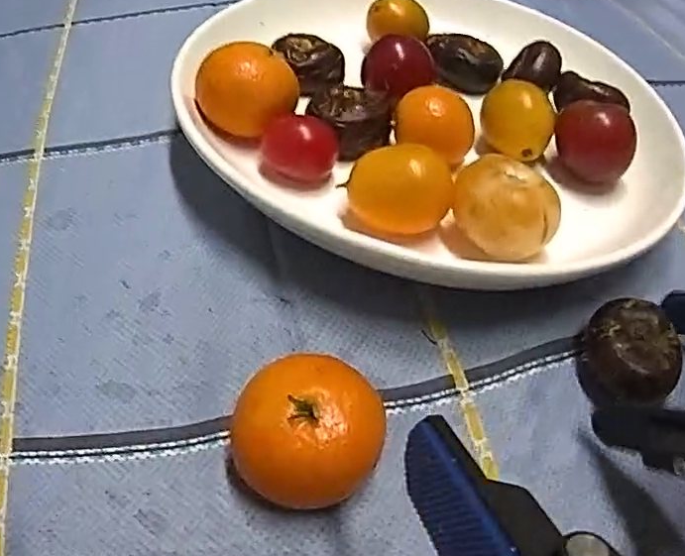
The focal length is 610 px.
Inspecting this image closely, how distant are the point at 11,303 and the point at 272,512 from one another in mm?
131

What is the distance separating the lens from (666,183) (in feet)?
0.829

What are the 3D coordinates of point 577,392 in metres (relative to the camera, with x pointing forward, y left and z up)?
(0.209, -0.087, -0.041)

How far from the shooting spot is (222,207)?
0.256 meters

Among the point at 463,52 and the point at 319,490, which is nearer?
the point at 319,490

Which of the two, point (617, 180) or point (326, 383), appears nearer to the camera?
point (326, 383)

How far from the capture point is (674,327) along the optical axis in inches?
8.78

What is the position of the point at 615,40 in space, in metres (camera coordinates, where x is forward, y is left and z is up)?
(0.419, -0.223, 0.177)

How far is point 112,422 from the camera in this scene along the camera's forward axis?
0.608 feet

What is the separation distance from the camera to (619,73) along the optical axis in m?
0.315

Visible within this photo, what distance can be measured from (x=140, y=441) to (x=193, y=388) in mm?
26

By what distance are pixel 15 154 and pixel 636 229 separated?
29.8 centimetres

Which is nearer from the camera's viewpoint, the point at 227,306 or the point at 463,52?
the point at 227,306

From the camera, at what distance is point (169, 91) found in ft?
1.046

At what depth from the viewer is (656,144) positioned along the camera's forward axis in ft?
0.909

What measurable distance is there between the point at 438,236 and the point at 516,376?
6.3 centimetres

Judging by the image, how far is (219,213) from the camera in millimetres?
254
